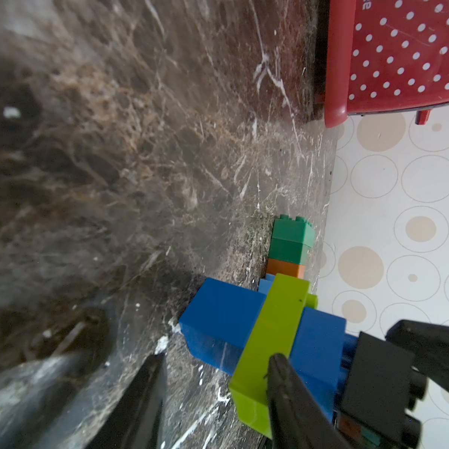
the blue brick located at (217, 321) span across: 0.036 meters
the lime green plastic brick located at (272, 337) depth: 0.115 meters
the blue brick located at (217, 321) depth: 0.128 meters
